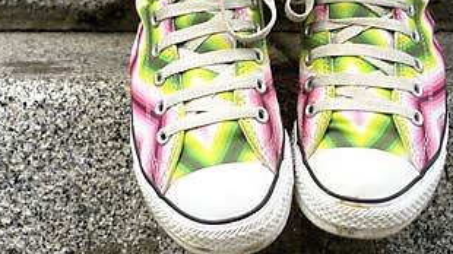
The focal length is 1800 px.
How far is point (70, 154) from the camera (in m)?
1.23
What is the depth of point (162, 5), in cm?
118.2
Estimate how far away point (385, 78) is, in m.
1.15
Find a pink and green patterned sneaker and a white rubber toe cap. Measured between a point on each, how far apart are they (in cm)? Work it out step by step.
Pink and green patterned sneaker: pixel (203, 79), depth: about 115.0 cm
White rubber toe cap: pixel (361, 172), depth: about 111.3 cm
Gap in the image plane: about 11.1 cm
Depth gap = 115.0 - 111.3 = 3.7 cm
Total distance = sqrt(gap in the image plane^2 + depth gap^2) = sqrt(11.1^2 + 3.7^2) = 11.7 cm
